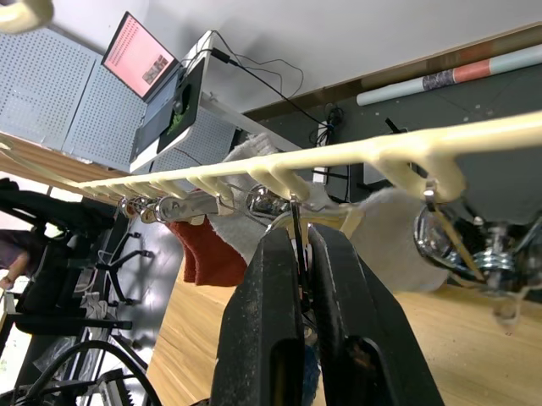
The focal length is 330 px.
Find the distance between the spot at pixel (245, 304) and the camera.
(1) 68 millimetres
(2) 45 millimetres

(1) 68 millimetres

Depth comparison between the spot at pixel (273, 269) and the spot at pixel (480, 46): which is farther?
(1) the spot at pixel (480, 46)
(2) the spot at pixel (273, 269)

(1) the spot at pixel (480, 46)

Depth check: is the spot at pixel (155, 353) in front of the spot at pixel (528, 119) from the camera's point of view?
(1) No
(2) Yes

(1) No

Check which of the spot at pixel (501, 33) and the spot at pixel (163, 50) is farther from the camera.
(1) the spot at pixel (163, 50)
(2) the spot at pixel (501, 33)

(1) the spot at pixel (163, 50)

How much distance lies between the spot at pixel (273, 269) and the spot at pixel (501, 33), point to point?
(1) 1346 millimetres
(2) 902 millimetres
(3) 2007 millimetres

(1) 1346 millimetres

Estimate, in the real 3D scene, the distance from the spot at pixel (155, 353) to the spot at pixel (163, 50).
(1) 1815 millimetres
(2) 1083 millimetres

(2) 1083 millimetres

